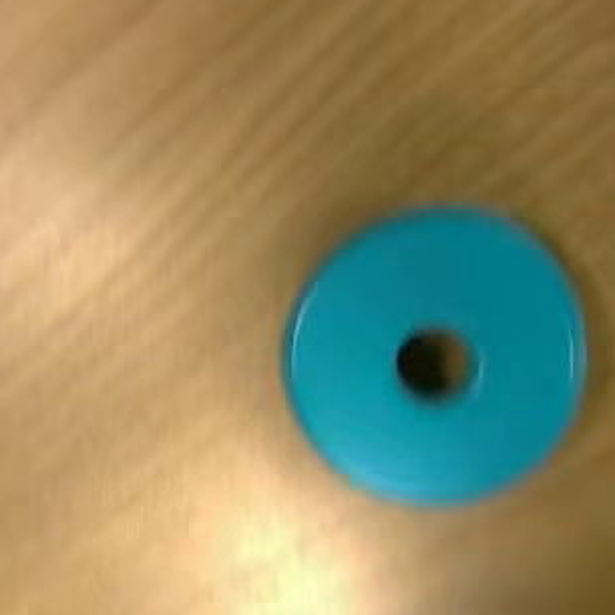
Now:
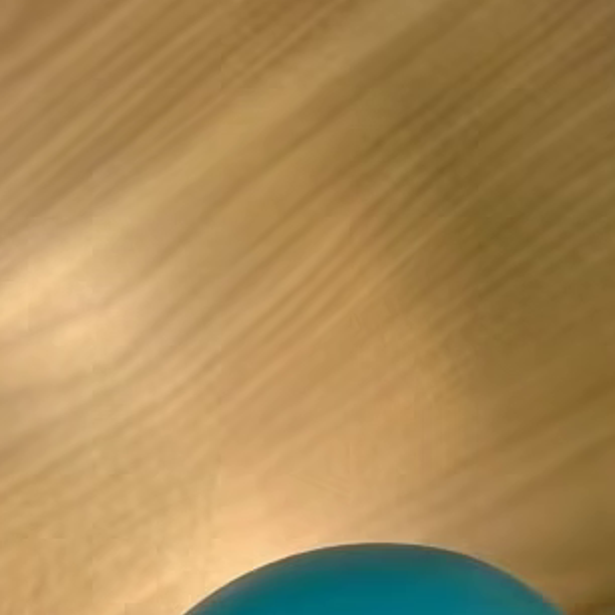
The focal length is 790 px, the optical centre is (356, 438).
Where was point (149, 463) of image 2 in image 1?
out of view
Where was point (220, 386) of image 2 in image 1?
[70, 363]
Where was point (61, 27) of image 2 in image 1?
out of view
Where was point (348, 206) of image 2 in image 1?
[246, 90]
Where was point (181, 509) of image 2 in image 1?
[29, 533]
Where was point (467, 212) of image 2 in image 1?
[426, 98]
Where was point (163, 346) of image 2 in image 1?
out of view
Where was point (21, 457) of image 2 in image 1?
out of view
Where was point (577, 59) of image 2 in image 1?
out of view
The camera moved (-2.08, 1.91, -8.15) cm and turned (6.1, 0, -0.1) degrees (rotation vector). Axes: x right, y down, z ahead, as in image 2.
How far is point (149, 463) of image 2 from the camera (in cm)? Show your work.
Same point in image 1: out of view, so can't triangulate
Estimated depth ≈ 27.1 cm
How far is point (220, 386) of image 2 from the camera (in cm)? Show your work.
Same point in image 1: (70, 363)
Lens distortion: small
Corrected for the turn = (70, 363) rotated by (-6.1, 0, 0.1) degrees = (71, 447)
Shift in x = 71 − 220 = -149 px
Pixels from centre = 71 − 356 = -285 px
Depth = (focal length × move right − pixels from centre × move ahead) ÷ shift = (790 × (-2.08) − (-285) × (-8.15)) ÷ (-149) = (-1643.2 − 2322.75) ÷ (-149) = -3965.95 ÷ (-149) = 26.6 cm
